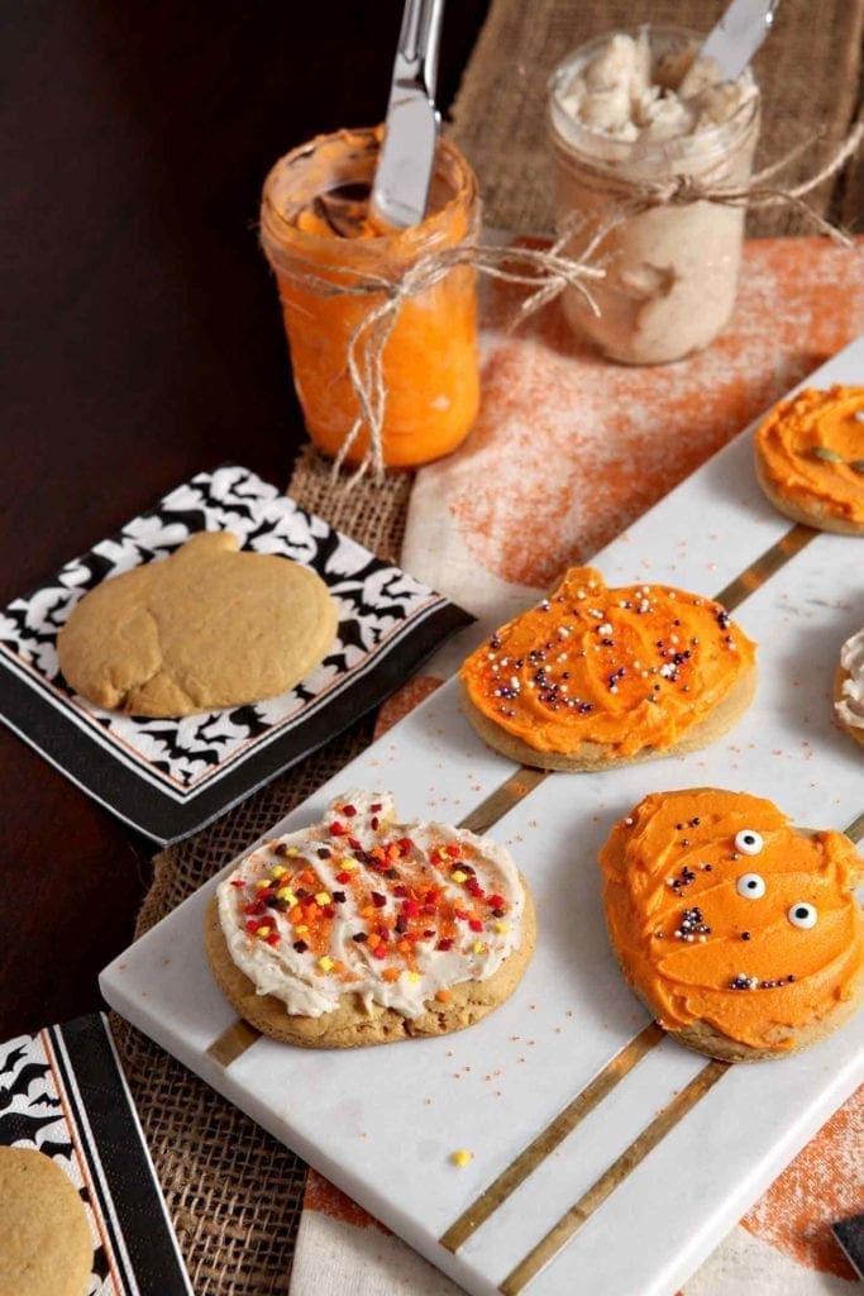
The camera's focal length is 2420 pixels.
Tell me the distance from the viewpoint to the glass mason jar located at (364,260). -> 75.9 centimeters
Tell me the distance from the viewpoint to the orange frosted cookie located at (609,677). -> 71.1 centimeters
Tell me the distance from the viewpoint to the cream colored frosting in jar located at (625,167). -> 78.8 centimeters
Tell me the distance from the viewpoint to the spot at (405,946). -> 65.0 centimeters
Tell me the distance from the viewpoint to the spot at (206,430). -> 84.9 centimeters
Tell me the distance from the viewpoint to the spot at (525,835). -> 69.3 centimeters
